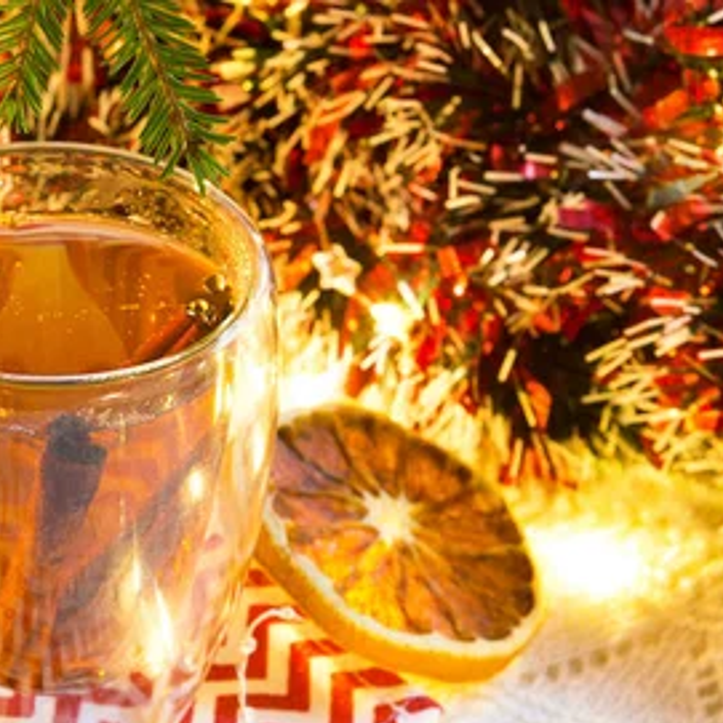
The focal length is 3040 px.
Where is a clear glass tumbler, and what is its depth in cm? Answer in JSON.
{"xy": [46, 476], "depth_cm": 52.6}
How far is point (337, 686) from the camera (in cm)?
60.0
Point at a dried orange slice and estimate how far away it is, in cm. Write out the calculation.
Position in the image: (396, 545)
Edge pixels: (278, 438), (516, 652)
Size in pixels = √((516 - 278)² + (652 - 438)²) = 320 px
Actual size ≈ 6.5 cm
Distance from the camera = focal length · actual size / size in pixels = 3040 · 6.5 / 320 = 61.8 cm
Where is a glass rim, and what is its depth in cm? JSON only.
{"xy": [52, 382], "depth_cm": 51.2}
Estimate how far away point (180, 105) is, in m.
0.49
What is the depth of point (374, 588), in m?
0.61
